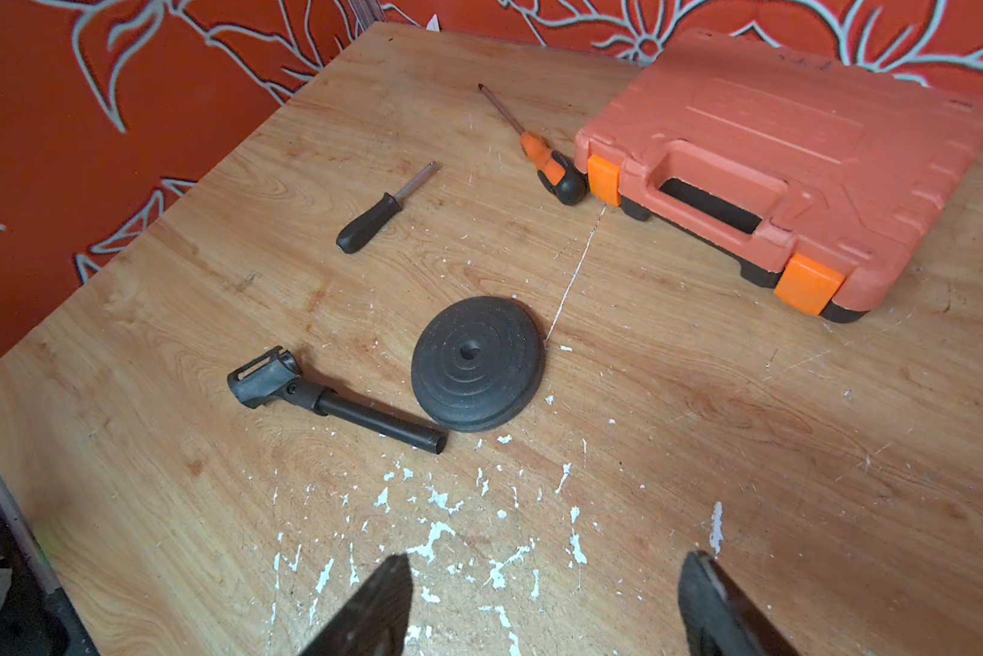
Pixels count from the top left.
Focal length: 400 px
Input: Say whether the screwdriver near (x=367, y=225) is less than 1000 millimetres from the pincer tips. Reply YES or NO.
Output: YES.
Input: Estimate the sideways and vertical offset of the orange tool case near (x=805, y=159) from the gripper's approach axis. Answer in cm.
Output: Right: 19.4 centimetres and up: 7.0 centimetres.
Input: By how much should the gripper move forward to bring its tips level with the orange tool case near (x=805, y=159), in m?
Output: 0.272 metres.
